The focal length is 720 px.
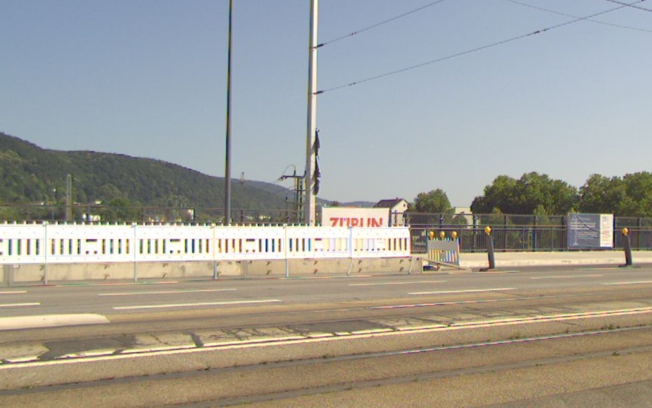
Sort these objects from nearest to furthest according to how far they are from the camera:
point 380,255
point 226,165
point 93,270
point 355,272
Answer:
1. point 93,270
2. point 355,272
3. point 380,255
4. point 226,165

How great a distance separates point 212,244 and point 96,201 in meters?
8.39

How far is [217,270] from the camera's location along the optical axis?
19886mm

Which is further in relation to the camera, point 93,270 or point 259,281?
point 93,270

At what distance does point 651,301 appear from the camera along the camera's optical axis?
1074cm

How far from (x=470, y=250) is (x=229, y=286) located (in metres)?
18.3

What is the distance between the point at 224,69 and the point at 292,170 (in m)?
27.0

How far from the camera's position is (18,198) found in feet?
83.0

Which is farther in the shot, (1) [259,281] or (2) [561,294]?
(1) [259,281]

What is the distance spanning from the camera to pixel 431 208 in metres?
33.7

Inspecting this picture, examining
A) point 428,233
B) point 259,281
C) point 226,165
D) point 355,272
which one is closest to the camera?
point 259,281

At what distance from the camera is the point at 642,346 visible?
7.08m

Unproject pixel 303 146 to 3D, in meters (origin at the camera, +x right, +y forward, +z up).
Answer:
(-0.77, 25.41, 1.95)

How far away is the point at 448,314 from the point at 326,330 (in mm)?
2166

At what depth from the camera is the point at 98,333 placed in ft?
25.3

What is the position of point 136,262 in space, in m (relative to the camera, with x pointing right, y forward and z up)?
(-4.88, 18.84, -1.45)

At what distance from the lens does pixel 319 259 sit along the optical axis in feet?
70.1

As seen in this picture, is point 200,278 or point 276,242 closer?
point 200,278

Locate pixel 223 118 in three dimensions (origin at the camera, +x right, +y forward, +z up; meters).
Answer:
(-3.40, 24.14, 2.73)

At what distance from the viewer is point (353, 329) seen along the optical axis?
787 cm

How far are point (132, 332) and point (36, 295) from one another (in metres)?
6.55

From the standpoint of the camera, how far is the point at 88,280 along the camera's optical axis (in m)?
17.4

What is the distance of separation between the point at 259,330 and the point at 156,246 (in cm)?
1201
